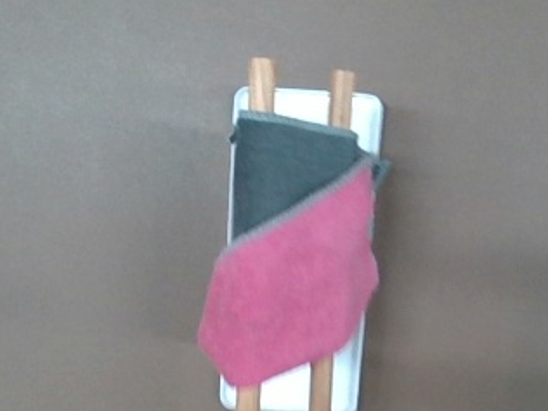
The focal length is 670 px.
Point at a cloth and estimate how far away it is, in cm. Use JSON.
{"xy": [295, 276], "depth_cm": 38.3}
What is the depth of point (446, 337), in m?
0.513
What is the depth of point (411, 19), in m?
0.478
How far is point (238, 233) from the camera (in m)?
0.380
